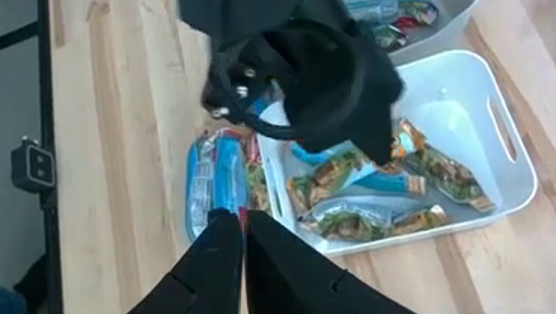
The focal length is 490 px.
which nearer pixel (x=375, y=59) or pixel (x=538, y=234): pixel (x=375, y=59)
depth reading for pixel (x=478, y=71): 0.43 meters
distance from pixel (x=478, y=71) to pixel (x=412, y=107): 0.08 meters
pixel (x=172, y=9) distance to camera: 0.61 meters
